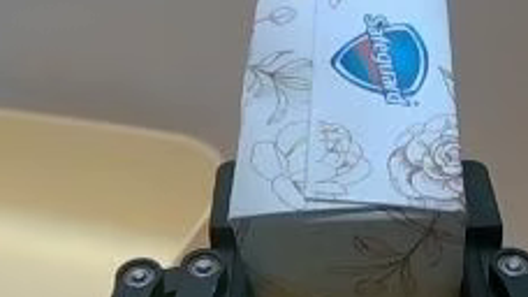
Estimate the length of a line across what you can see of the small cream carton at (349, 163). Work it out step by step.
Physical size ≈ 3.5 cm
Edge pixels: (237, 163), (459, 163)
Size in the image = 459 − 237 = 222 px
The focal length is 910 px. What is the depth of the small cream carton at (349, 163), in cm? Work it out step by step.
Distance = focal length × physical size / size in the image = 910 × 3.5 / 222 = 14.3 cm
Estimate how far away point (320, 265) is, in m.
0.146
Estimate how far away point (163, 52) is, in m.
0.512
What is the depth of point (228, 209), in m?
0.151
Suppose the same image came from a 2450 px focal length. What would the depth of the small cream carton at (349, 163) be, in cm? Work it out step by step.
Distance = focal length × physical size / size in the image = 2450 × 3.5 / 222 = 38.6 cm
